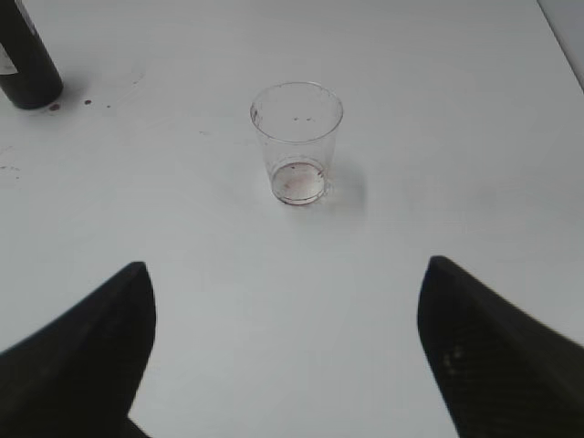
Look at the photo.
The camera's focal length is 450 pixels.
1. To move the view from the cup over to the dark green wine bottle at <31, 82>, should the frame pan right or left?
left
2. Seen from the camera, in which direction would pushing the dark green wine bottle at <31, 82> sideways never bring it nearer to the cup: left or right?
left
